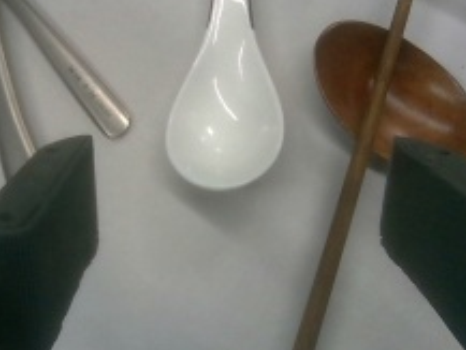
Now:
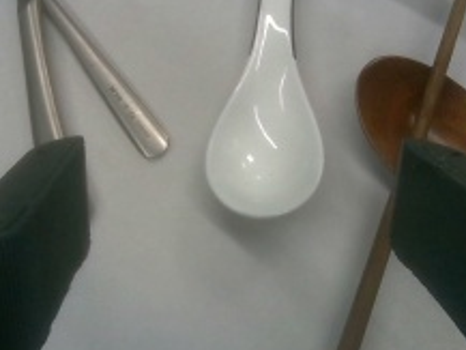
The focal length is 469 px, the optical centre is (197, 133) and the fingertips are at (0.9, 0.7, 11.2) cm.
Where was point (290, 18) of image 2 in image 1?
out of view
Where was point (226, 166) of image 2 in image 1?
[187, 141]
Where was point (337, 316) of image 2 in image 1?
[303, 282]
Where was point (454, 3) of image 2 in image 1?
out of view
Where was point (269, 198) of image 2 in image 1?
[231, 170]
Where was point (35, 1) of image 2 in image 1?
out of view
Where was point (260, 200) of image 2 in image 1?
[222, 172]
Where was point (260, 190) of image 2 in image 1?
[222, 162]
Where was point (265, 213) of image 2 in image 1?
[227, 185]
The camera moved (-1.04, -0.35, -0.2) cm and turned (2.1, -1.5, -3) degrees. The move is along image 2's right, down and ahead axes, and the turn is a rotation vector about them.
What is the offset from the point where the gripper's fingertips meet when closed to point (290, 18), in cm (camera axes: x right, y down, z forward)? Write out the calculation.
In image 1: out of view, so can't triangulate
Depth ≈ 19.1 cm
Right of the camera = (x − centre x) × depth ÷ focal length = (290 − 197) × 19.1 ÷ 469 = 3.8 cm
Down from the camera = (y − centre y) × depth ÷ focal length = (18 − 133) × 19.1 ÷ 469 = -4.7 cm
Offset = (right, down, depth) − fingertips = (3.8, -4.7, 19.1) − (0.9, 0.7, 11.2) = (2.9, -5.4, 7.9) cm
Between the fingers? no
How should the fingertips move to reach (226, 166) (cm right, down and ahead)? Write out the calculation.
In image 1: (187, 141)
Lens distortion: small
With the camera's turn undone = (187, 141) rotated by (-2.1, 1.5, 3) degrees = (198, 158)
Parallax in x = 198 − 226 = -28 px
Pixels from centre = 198 − 197 = 1 px
Depth = (focal length × move right − pixels from centre × move ahead) ÷ parallax = (469 × (-1.04) − 1 × (-0.2)) ÷ (-28) = (-487.76 − (-0.2)) ÷ (-28) = -487.56 ÷ (-28) = 17.4 cm
Right of the camera = (x − centre x) × depth ÷ focal length = (226 − 197) × 17.4 ÷ 469 = 1.1 cm
Down from the camera = (y − centre y) × depth ÷ focal length = (166 − 133) × 17.4 ÷ 469 = 1.2 cm
Offset = (right, down, depth) − fingertips = (1.1, 1.2, 17.4) − (0.9, 0.7, 11.2) = (0.2, 0.5, 6.2) cm
Between the fingers? no
